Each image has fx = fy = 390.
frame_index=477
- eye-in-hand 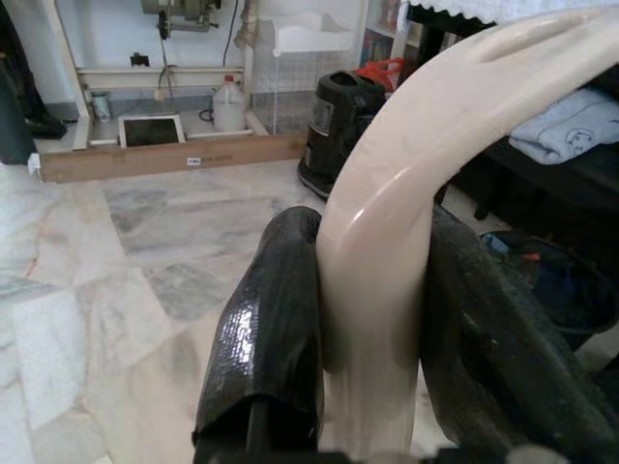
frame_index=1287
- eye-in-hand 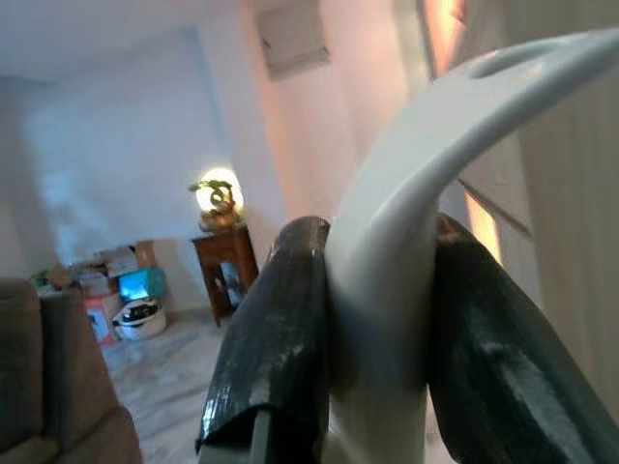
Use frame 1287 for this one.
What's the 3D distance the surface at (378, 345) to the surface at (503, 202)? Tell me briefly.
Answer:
Roughly 36.7 inches in a straight line.
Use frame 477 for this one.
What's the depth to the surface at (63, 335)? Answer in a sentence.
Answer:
The camera is 35.3 inches from the surface at (63, 335).
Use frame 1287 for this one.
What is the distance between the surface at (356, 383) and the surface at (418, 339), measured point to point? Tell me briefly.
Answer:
Close to 0.6 inches.
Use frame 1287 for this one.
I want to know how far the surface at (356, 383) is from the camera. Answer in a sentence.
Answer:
I'd say 2.9 inches.
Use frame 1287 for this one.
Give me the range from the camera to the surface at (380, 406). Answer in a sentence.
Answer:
It's roughly 2.9 inches from the lens.
